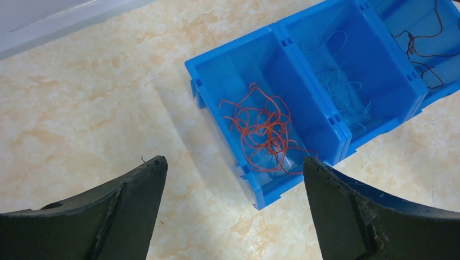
* **hand lateral shift for the blue bin at (254, 59) (centimetres; use signs: + is right):** 3.5
* **gripper advance to level with the blue bin at (254, 59) (centimetres):** 26.8
